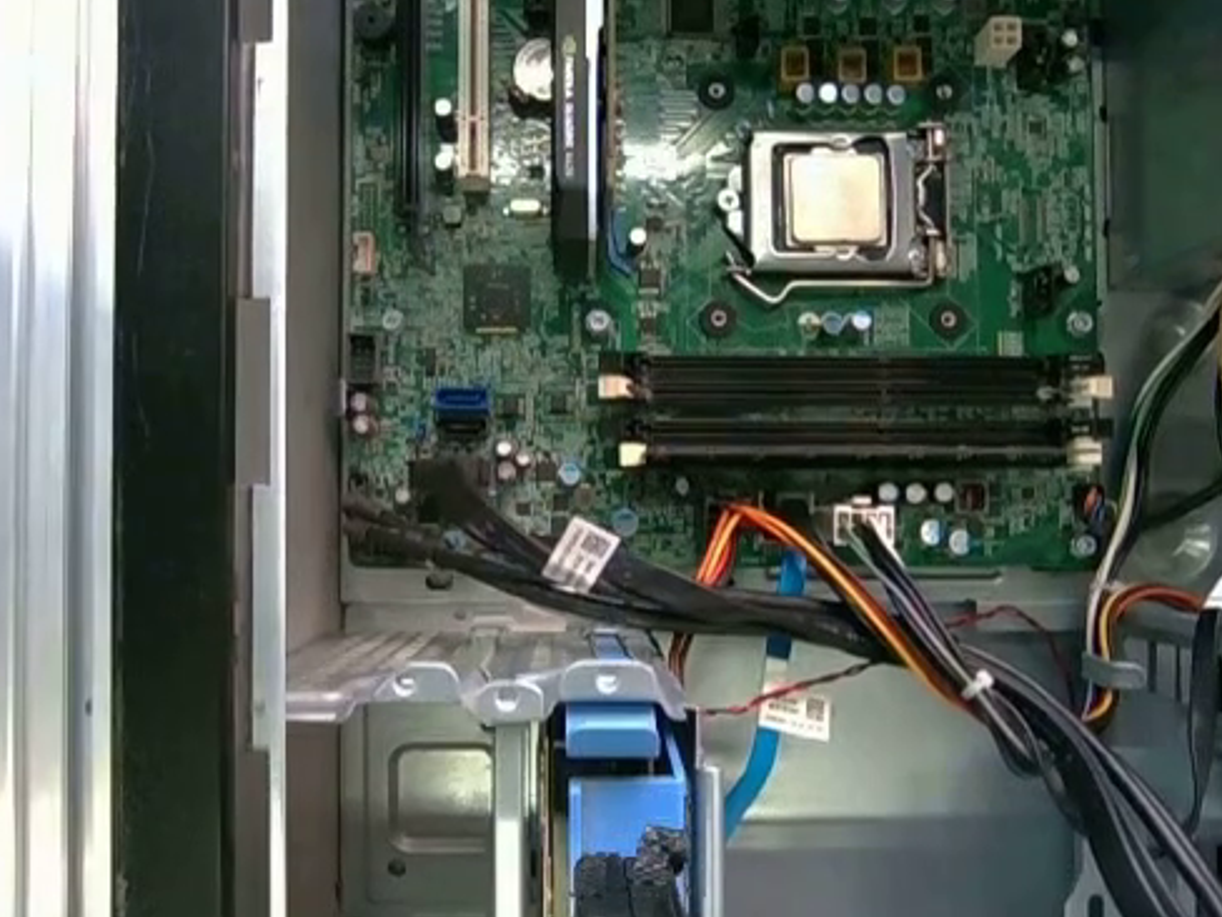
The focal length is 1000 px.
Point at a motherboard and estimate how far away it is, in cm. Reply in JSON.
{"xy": [724, 196], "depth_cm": 31.8}
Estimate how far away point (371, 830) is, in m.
0.326
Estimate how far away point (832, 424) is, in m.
0.310
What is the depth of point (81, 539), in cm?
33.4
